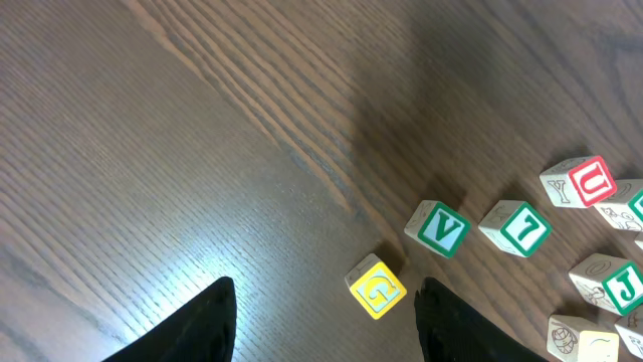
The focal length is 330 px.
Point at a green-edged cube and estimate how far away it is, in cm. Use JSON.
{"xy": [436, 227], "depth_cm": 22.8}
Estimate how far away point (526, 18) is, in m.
0.269
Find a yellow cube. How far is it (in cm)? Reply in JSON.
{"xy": [378, 291], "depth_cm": 22.5}
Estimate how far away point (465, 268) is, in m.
0.259
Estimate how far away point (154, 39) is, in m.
0.250
